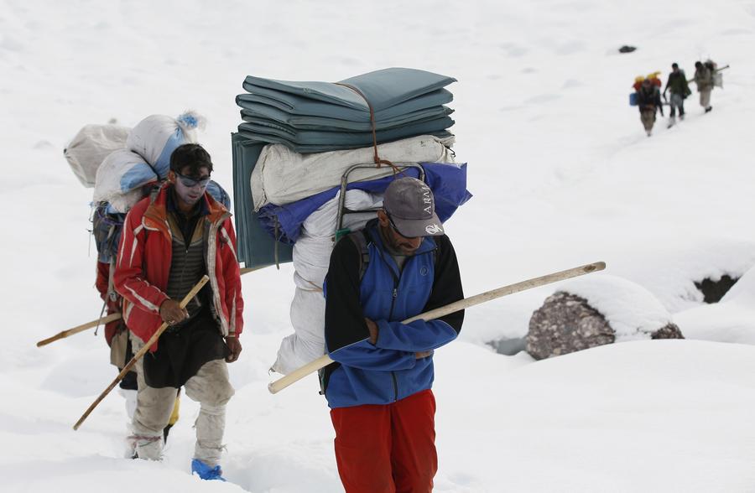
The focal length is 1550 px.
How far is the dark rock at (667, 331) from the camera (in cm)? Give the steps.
Edges: (650, 336), (683, 335)
Actual span ≈ 26.4 cm
Span in the image = sqrt((683 - 650)^2 + (336 - 335)^2) = 33 px
Depth = focal length * actual span / span in the image = 1550 * 26.4 / 33 = 1240.0 cm
